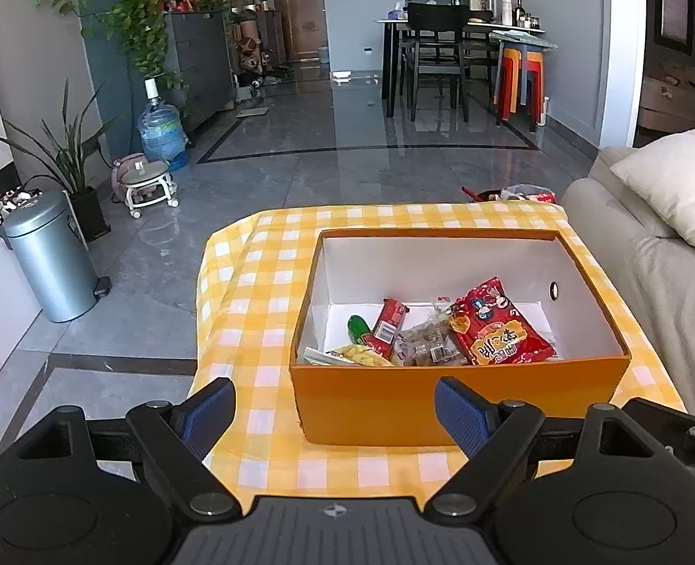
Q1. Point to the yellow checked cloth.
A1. (255,337)

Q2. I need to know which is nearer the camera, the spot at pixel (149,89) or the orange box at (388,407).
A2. That would be the orange box at (388,407).

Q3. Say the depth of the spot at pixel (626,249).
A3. I'd say 71.9 centimeters.

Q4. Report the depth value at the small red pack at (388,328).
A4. 46.1 centimeters from the camera.

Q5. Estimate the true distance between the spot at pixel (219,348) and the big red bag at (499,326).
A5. I'd say 33.2 centimeters.

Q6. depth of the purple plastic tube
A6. I don't see any purple plastic tube in this image.

